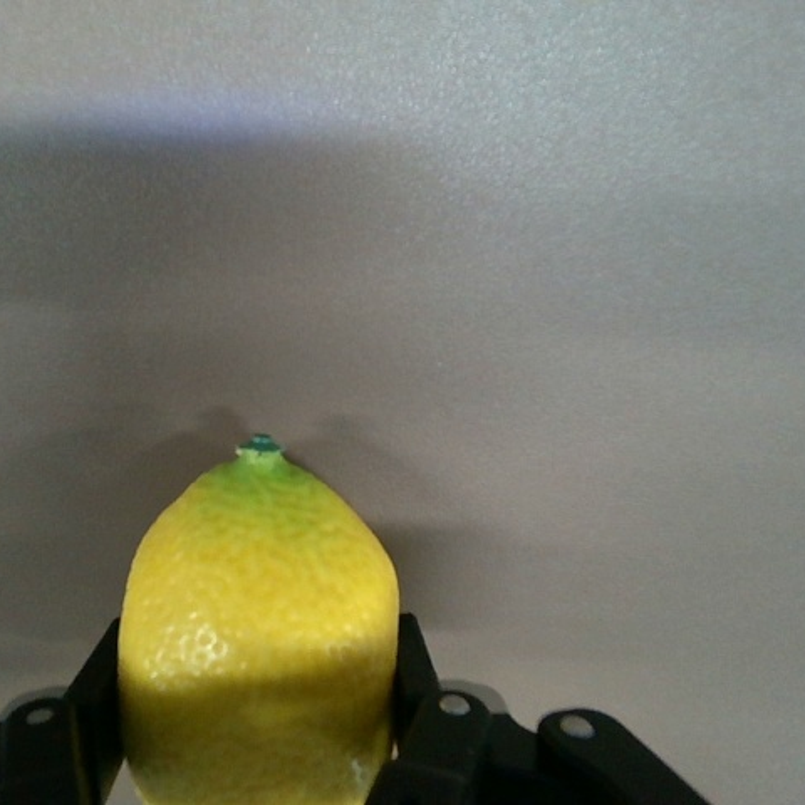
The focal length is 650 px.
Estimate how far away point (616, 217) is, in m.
0.13
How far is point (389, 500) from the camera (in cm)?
15.4
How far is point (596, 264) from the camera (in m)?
0.13
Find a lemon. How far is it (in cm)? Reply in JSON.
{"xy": [257, 649], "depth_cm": 11.2}
